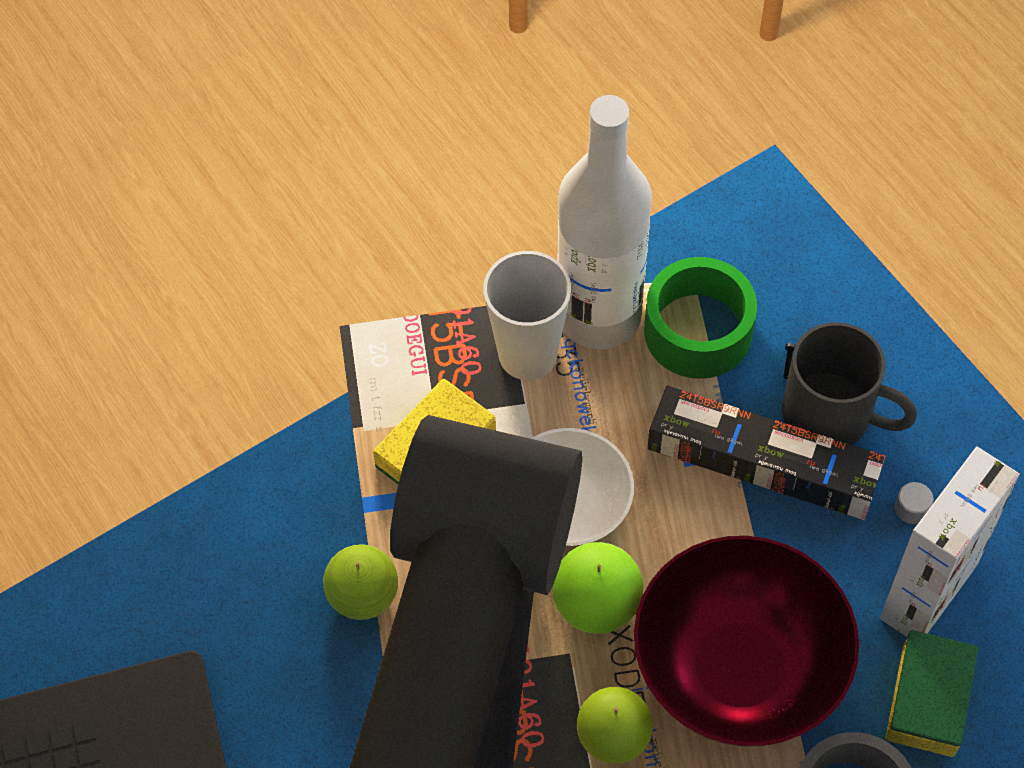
> Judge whether the spot at (17, 444) lies more than 4m away from the camera. Answer in JSON.
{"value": false}
> Determine whether the box seen at (765, 452) is positioned farther from the camera than the spot at (372, 716). Answer in JSON.
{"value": true}
> Find the difference in distance from the camera, the spot at (127, 205) versus the cylinder seen at (913, 502). Measure in m. Answer in JSON.
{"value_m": 1.2}
> Given 2.4m, is the bowl seen at (746, 640) nearer the camera than that? Answer in JSON.
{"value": true}
